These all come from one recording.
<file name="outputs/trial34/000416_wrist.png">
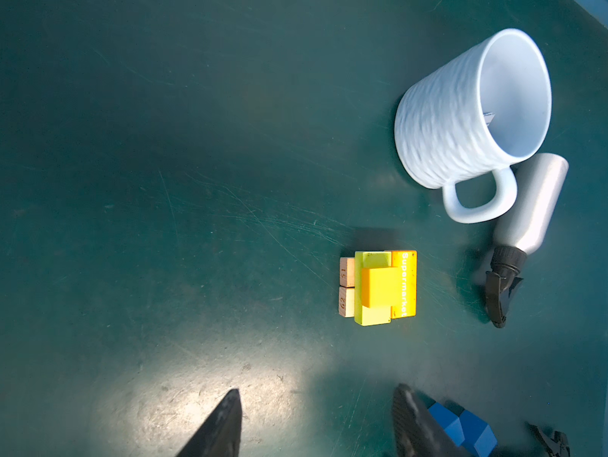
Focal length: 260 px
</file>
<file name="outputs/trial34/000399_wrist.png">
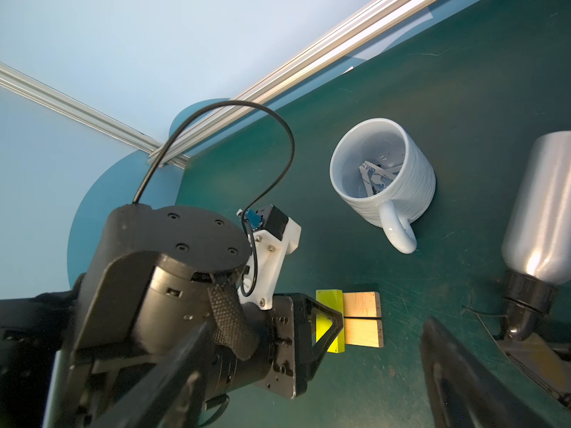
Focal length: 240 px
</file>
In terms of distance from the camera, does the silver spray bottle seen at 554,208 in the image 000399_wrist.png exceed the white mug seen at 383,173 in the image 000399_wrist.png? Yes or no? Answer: no
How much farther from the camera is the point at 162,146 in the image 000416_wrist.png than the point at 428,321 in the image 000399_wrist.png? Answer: 4.0 inches
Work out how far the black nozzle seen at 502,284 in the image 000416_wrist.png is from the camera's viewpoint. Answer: approximately 10.6 inches
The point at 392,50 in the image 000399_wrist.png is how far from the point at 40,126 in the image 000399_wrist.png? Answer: approximately 31.3 inches
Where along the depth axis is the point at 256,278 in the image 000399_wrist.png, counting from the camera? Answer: approximately 8.4 inches
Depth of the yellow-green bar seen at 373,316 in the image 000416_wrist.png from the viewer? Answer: approximately 8.4 inches
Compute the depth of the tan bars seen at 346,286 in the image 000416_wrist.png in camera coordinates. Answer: approximately 9.0 inches
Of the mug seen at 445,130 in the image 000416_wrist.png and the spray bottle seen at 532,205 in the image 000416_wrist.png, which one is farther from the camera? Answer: the spray bottle
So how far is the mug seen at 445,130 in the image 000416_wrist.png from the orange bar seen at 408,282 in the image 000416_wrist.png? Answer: approximately 4.9 inches
